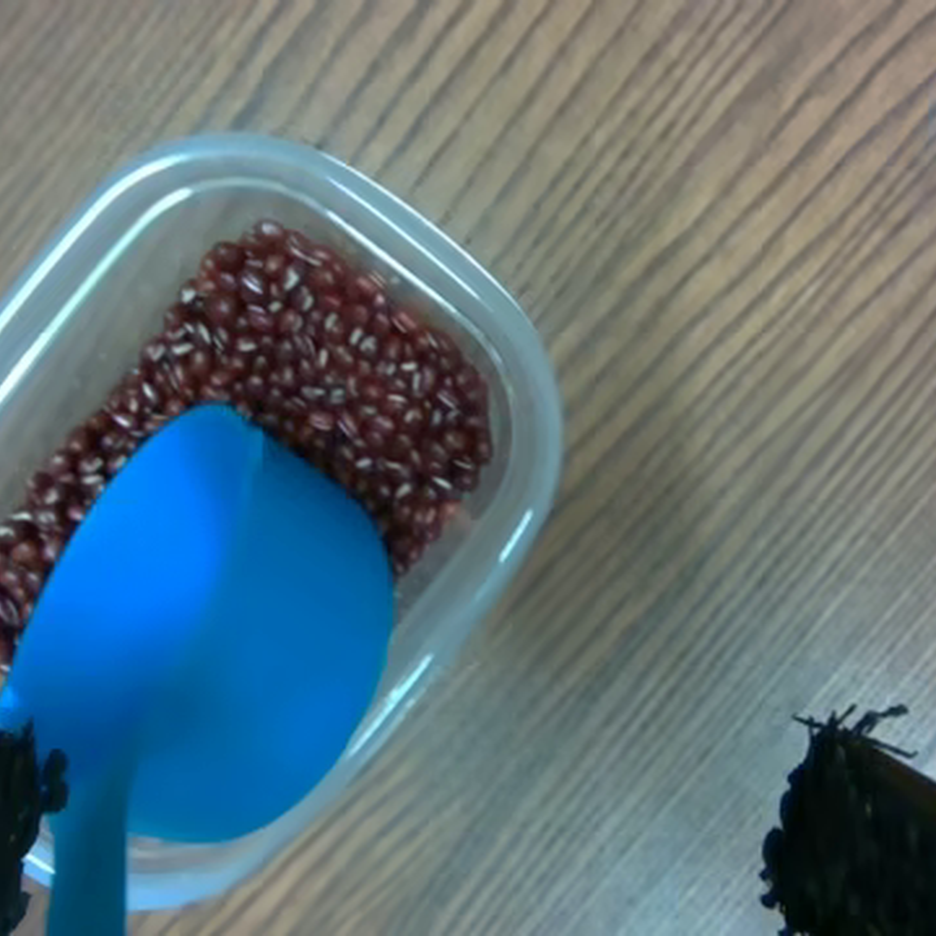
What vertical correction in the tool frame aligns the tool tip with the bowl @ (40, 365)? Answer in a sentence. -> In the end effector frame, the vertical misalignment between the approach axis and the bowl @ (40, 365) is 1.5 centimetres up.
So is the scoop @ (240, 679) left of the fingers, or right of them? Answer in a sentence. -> With the gripper as reference, the scoop @ (240, 679) sits to the left.
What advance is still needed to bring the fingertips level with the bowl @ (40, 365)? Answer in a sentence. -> The along-axis distance from the fingertips to the bowl @ (40, 365) works out to 10.2 centimetres.
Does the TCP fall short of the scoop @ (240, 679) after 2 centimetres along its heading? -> yes
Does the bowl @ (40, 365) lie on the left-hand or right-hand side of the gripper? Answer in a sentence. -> In the photo, the bowl @ (40, 365) is found to the left of the gripper.
